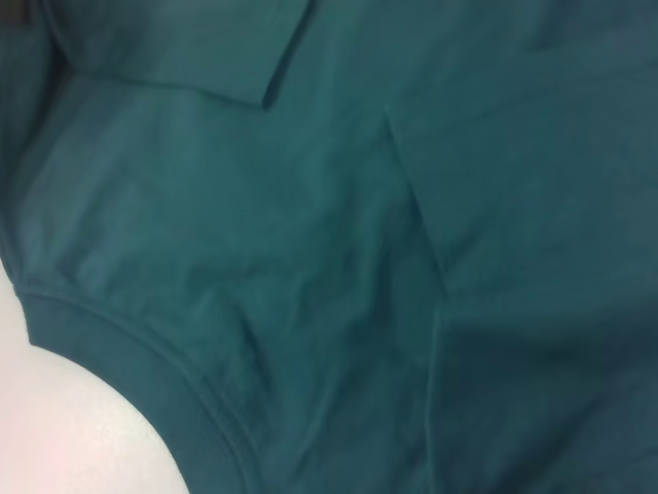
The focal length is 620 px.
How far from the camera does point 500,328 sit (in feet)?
0.707

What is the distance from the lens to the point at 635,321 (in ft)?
0.673

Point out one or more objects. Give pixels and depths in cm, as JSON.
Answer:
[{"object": "shirt", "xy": [308, 257], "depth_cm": 25.3}]

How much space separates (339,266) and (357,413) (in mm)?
58

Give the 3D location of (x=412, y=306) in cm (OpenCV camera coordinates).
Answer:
(2.9, 2.1, 23.5)

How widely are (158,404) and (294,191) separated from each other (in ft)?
0.339

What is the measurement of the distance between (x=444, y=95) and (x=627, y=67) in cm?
7.1

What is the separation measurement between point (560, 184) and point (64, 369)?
0.219 meters

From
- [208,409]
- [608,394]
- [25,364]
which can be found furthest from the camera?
[25,364]

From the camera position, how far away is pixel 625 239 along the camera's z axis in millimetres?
220

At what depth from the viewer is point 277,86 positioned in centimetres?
29.7

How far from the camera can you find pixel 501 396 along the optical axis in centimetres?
21.4

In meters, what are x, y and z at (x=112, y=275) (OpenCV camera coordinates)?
(-0.098, 0.011, 0.277)

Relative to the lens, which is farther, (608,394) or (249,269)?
(249,269)

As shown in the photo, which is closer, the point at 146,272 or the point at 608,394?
the point at 608,394

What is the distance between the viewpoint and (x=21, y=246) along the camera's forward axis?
0.995 ft

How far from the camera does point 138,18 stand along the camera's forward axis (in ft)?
1.111

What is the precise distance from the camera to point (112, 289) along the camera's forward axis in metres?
0.275
